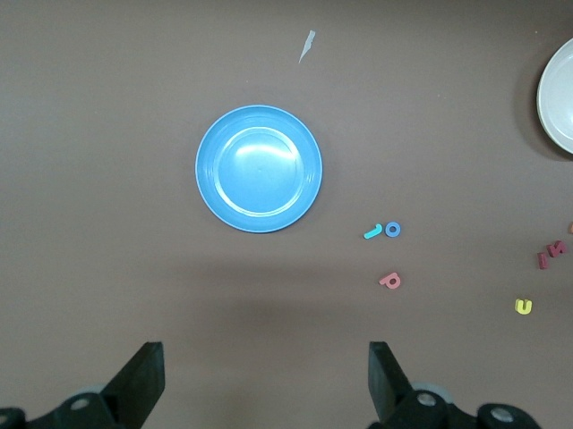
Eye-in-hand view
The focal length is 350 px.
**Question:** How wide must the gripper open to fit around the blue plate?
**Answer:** ~19.8 cm

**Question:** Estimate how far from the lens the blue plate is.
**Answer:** ~55.6 cm

